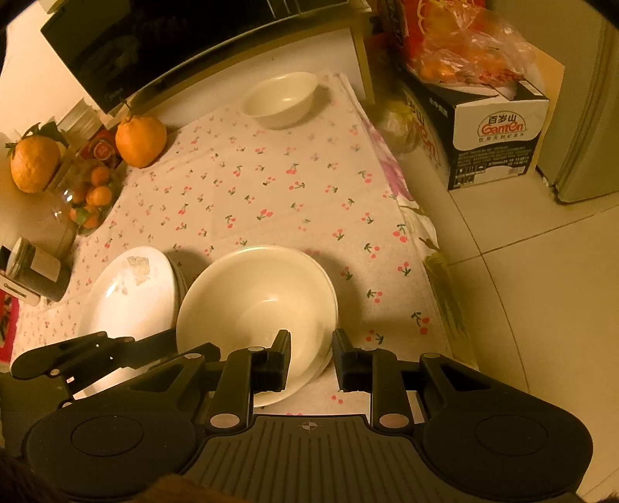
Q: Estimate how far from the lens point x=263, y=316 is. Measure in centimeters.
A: ~19.6 centimeters.
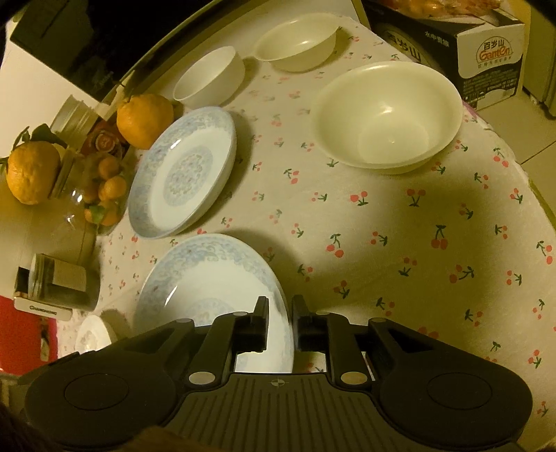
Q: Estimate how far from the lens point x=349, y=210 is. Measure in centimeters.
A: ~18.8 centimeters.
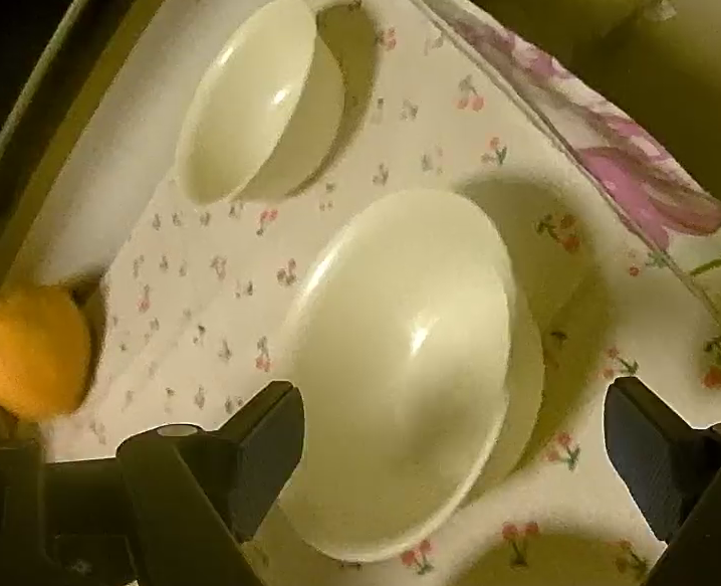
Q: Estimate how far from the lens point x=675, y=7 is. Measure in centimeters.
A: ~58.9 centimeters.
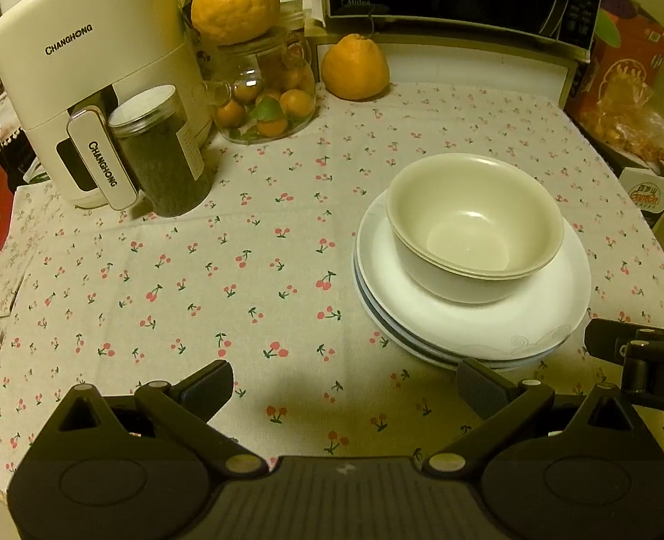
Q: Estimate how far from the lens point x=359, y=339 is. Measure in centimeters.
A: ~23.3 centimeters.
